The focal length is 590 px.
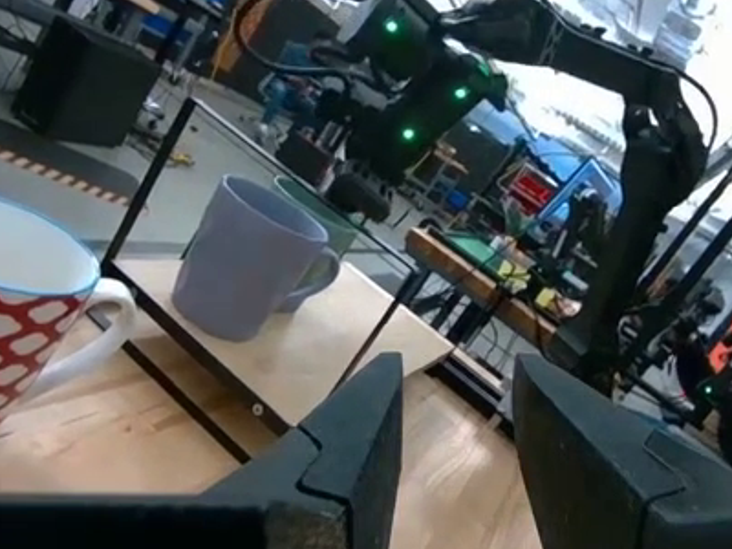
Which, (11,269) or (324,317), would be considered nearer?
(11,269)

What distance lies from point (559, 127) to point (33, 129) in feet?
10.78

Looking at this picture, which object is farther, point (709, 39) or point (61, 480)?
point (709, 39)

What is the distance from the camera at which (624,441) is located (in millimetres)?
68

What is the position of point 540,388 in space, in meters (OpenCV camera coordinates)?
(0.026, 0.017, 0.086)

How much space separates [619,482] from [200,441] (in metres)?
0.38

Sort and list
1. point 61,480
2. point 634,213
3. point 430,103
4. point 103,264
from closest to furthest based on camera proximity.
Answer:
point 61,480 < point 103,264 < point 430,103 < point 634,213

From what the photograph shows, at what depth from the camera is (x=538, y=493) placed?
0.287ft

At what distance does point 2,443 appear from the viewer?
31.8 cm

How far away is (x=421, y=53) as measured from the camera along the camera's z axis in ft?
1.61

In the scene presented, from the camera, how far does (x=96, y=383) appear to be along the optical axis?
39.8cm

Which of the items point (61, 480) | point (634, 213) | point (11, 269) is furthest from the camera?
point (634, 213)

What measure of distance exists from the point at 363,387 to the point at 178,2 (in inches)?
160.90

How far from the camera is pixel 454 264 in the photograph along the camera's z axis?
67.58 inches

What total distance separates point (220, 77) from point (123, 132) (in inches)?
42.20

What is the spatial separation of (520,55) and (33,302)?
41.6cm

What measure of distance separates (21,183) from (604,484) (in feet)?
9.58

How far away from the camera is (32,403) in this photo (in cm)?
35.2

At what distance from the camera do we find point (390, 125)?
1.733 ft

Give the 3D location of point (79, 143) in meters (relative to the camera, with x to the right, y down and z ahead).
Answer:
(-1.558, -0.716, 3.363)

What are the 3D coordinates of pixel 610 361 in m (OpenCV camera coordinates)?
(0.296, 0.105, 0.693)

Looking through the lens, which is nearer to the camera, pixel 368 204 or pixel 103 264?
pixel 103 264

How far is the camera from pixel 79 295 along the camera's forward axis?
27.3cm
